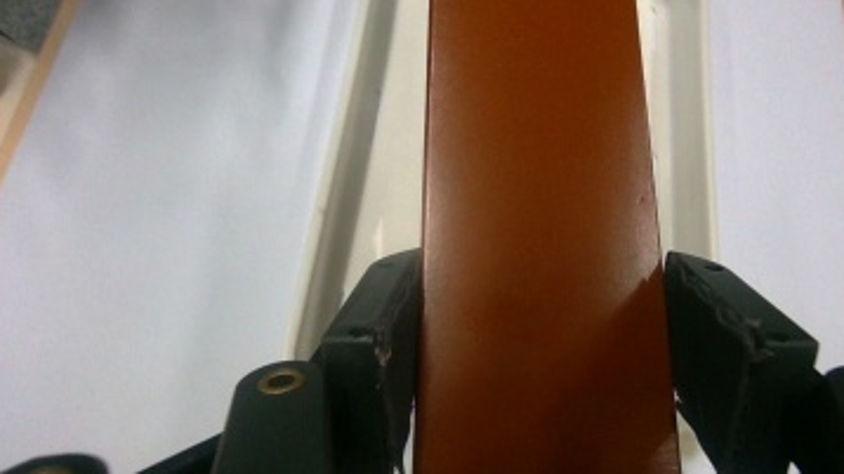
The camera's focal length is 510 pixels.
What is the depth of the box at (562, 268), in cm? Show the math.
Real size ~ 4.0 cm
Edges: (425, 268), (658, 268)
Size in the image = 658 - 425 = 233 px
Depth = focal length * real size / size in the image = 510 * 4.0 / 233 = 8.8 cm
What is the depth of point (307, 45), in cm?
28.6
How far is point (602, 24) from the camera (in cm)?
10.0
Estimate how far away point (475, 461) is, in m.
0.08
